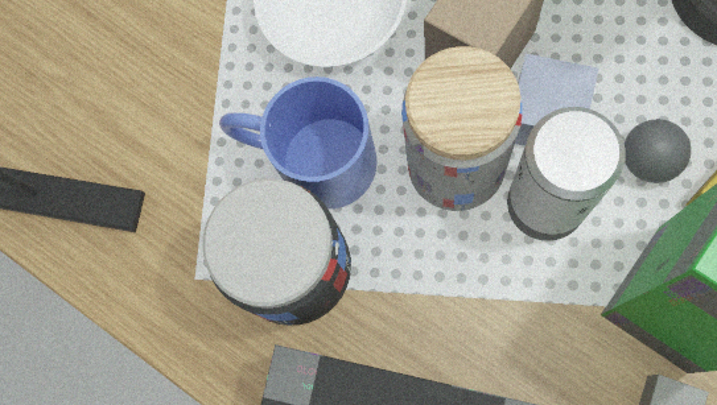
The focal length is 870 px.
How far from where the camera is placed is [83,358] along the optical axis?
130.3 centimetres

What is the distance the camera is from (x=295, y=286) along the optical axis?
19.59 inches

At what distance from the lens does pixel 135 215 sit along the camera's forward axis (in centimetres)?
61.5

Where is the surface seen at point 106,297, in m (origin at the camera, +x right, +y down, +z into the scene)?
(-0.180, 0.068, 0.615)

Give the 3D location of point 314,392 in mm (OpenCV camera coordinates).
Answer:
(-26, 114, 518)

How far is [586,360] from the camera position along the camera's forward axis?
22.74 inches

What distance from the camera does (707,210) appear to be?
0.442m

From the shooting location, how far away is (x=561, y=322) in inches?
23.01

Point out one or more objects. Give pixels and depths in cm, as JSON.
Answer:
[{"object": "box", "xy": [489, 3], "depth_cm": 53.6}, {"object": "can", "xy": [564, 172], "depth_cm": 47.0}, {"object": "jar", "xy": [276, 252], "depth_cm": 50.3}]

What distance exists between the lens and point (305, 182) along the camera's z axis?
54.0 cm

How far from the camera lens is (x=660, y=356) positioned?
57.4cm
